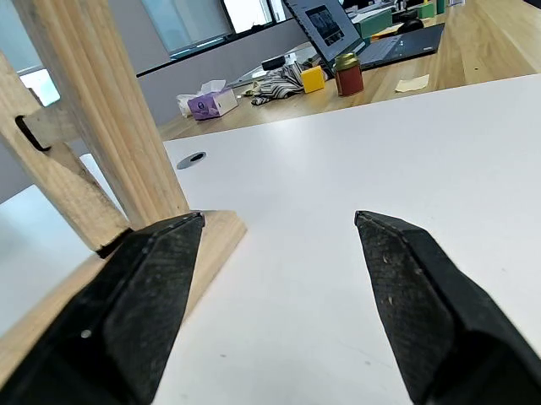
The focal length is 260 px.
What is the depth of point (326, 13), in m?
0.792
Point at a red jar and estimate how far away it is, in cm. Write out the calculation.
Pixel: (348, 73)
Edges: (336, 76), (360, 72)
Size in pixels = √((360 - 336)² + (76 - 72)²) = 24 px
Real size ≈ 4.8 cm
Depth = focal length × real size / size in pixels = 260 × 4.8 / 24 = 52.0 cm
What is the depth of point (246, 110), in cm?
73.9
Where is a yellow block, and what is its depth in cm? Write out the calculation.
Pixel: (313, 76)
Edges: (303, 82), (323, 76)
Size in pixels = √((323 - 303)² + (82 - 76)²) = 21 px
Real size ≈ 5.2 cm
Depth = focal length × real size / size in pixels = 260 × 5.2 / 21 = 64.4 cm
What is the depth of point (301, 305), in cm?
16.4
